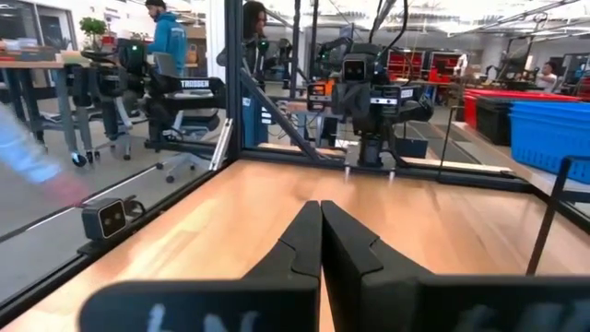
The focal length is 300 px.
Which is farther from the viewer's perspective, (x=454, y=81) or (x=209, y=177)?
(x=454, y=81)

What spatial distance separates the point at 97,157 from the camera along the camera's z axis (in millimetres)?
3351

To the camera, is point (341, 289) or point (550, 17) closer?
point (341, 289)

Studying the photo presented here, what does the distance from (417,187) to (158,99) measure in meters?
0.726

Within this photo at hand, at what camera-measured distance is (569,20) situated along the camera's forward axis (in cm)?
387.7

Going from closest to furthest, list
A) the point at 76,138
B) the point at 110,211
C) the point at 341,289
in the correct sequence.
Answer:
the point at 341,289 → the point at 110,211 → the point at 76,138

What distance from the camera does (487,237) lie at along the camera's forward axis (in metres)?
0.486

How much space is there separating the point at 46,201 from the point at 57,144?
62.45 inches

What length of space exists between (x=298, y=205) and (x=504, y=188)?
498 millimetres

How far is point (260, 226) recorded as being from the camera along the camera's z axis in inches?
19.41

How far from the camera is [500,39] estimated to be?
4.088 m

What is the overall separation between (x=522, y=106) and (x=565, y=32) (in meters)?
5.171

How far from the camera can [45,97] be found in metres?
3.088

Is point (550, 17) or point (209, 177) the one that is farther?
point (550, 17)

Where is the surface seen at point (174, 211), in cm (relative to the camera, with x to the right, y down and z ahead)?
(-20.8, 8.5, 52.7)

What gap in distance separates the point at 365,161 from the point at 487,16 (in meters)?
4.495

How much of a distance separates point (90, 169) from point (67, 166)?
269mm

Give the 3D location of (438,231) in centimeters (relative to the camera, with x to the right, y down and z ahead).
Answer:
(24.6, 11.5, 49.8)

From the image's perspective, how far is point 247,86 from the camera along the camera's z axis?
771mm

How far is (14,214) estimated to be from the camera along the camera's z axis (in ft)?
6.805

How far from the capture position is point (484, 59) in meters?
4.190

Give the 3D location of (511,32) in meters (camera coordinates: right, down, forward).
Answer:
(3.019, -1.801, 4.053)

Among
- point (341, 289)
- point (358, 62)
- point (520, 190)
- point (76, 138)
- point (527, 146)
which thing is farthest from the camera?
point (76, 138)
